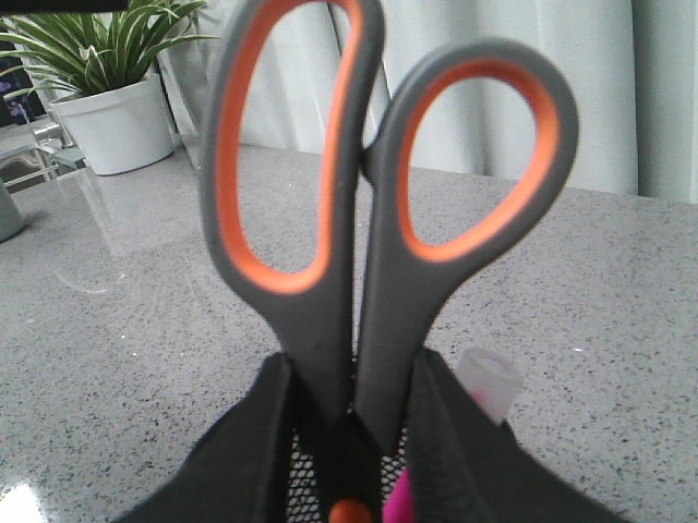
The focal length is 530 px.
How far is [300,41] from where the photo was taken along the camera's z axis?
67.0 centimetres

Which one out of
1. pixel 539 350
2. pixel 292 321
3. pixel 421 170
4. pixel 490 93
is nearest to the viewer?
pixel 292 321

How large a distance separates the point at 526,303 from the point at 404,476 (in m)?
0.234

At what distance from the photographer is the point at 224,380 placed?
33.1 centimetres

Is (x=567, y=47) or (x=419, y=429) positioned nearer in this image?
(x=419, y=429)

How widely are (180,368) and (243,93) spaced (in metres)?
0.281

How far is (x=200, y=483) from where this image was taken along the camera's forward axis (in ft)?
0.229

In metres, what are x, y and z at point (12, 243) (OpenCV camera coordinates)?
(-0.430, -0.009, 0.681)

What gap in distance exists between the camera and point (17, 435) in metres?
0.324

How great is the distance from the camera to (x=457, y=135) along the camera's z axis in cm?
56.4

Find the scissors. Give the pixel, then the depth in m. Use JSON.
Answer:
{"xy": [328, 304], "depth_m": 0.113}

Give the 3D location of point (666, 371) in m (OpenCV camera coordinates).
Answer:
(0.156, 0.060, 0.268)

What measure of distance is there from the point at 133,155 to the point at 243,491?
2.965 feet

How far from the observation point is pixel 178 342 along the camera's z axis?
0.384 metres

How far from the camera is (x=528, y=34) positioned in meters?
0.458

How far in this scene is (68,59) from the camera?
2.688 ft

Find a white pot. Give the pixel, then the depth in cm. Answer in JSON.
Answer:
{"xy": [115, 120], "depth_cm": 84.6}

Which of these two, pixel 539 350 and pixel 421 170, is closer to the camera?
pixel 539 350

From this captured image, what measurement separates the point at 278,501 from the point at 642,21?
0.448 metres
